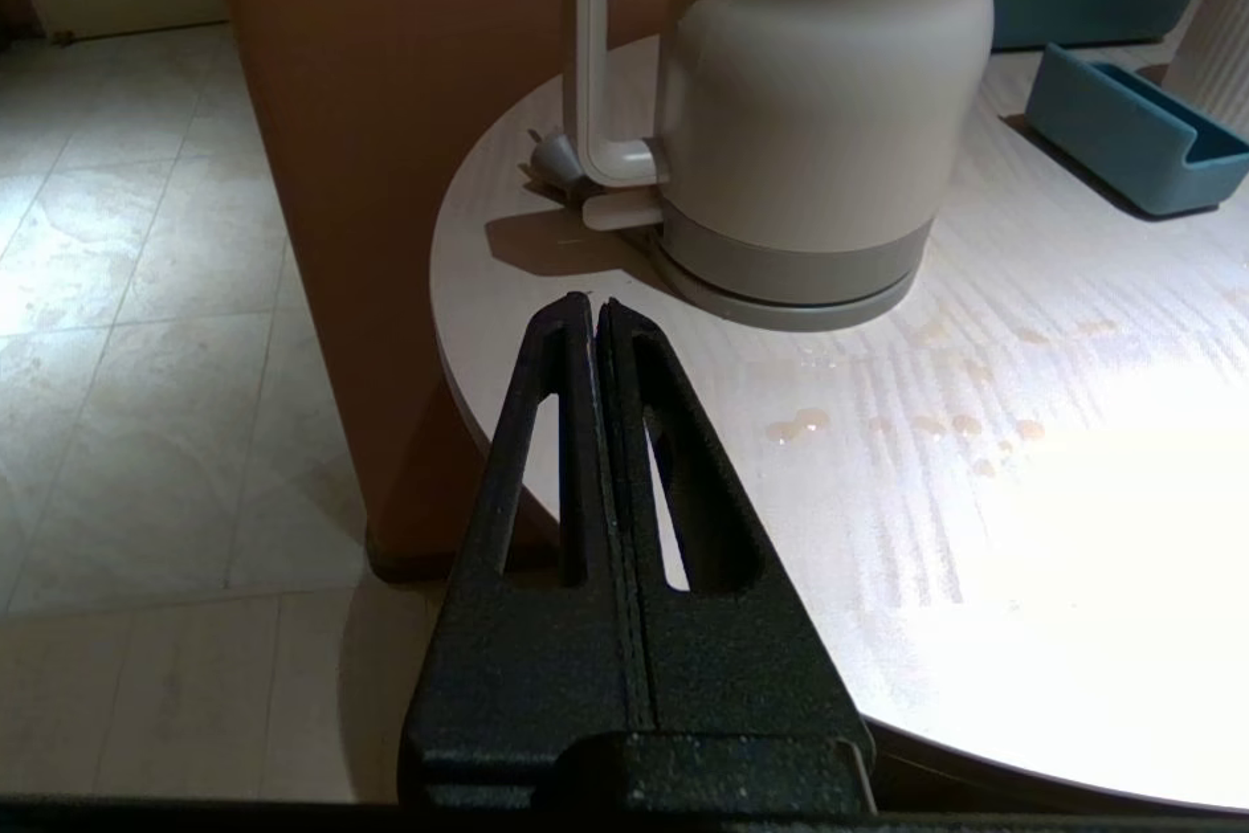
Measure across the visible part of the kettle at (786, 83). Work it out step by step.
Real span ≈ 16.3 cm
Edge pixels: (566, 41), (964, 118)
Span in the image = √((964 - 566)² + (118 - 41)²) = 405 px
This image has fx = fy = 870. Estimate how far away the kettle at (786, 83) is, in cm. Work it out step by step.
Depth = focal length · real span / span in the image = 870 · 16.3 / 405 = 35.0 cm
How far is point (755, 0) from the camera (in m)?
0.320
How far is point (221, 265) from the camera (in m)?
1.205
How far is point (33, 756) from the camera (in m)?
0.730
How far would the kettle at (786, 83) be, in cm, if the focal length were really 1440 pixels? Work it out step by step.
Depth = focal length · real span / span in the image = 1440 · 16.3 / 405 = 58.0 cm
